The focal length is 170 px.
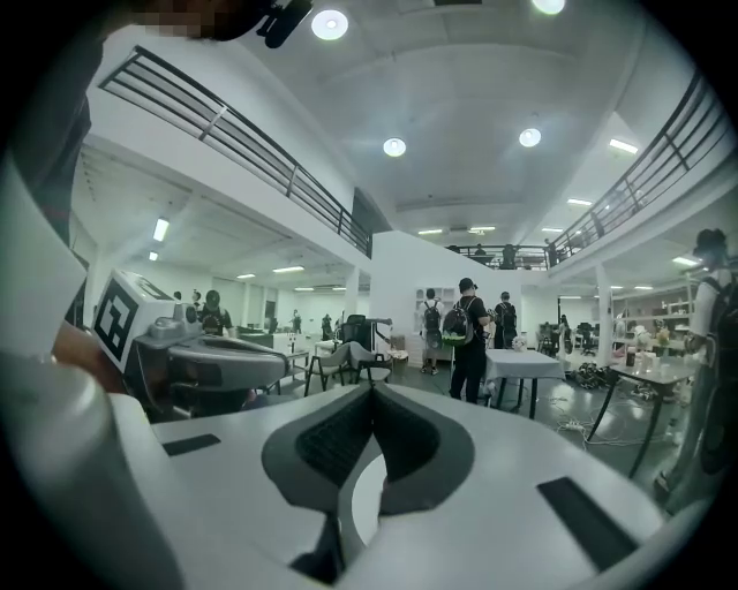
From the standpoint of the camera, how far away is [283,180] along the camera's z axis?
97.68 inches

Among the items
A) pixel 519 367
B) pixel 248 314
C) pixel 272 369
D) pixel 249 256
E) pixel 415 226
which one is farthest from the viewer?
pixel 415 226

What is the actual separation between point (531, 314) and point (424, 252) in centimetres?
431.8

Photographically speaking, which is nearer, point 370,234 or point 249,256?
point 249,256

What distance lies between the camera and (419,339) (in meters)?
3.957

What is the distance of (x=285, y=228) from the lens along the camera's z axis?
8.190ft

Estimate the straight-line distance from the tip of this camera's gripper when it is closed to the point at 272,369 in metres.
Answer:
0.088

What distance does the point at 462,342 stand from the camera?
5.814 feet

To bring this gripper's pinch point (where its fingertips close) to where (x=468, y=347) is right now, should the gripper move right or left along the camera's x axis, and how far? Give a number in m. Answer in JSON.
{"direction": "right", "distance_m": 1.114}

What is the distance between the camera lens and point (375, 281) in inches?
197.68

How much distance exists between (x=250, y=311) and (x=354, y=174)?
548.3 cm

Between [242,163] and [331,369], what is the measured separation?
317.6 centimetres

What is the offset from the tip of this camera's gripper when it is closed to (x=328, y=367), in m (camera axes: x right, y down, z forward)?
(-0.529, 0.785, 1.848)

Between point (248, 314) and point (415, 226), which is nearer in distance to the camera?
point (248, 314)

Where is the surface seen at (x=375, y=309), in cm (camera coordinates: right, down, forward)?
(6.0, 36.0, 486.2)

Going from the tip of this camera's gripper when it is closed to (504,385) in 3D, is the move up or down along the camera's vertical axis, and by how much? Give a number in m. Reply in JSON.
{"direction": "down", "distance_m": 0.881}

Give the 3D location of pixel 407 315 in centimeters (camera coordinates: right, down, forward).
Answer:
(89.4, 48.3, 446.0)

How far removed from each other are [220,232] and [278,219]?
1.854 m

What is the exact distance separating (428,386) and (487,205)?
745.4cm

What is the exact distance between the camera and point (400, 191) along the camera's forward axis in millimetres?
6248

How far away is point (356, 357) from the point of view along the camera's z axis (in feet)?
6.690

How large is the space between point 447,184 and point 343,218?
14.368 feet

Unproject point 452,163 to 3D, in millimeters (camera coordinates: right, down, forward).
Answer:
(2559, -4319, 4526)

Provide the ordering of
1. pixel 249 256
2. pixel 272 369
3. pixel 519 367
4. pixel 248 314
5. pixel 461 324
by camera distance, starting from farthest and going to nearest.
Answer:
pixel 248 314
pixel 249 256
pixel 461 324
pixel 519 367
pixel 272 369

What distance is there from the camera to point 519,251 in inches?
201.04

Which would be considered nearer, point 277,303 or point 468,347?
point 468,347

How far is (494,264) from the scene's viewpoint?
5493mm
